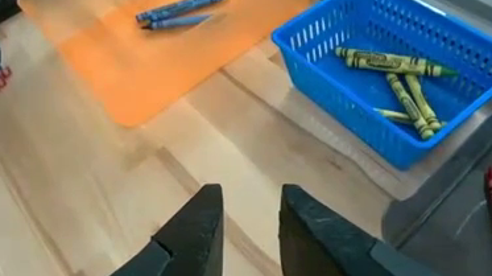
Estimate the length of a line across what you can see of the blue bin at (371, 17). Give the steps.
Actual size: about 11.6 cm
Edges: (341, 122), (433, 7)
Apparent size = sqrt((433 - 341)^2 + (122 - 7)^2) = 147 px
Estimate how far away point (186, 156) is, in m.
0.363
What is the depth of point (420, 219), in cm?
29.7
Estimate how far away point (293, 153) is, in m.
0.348
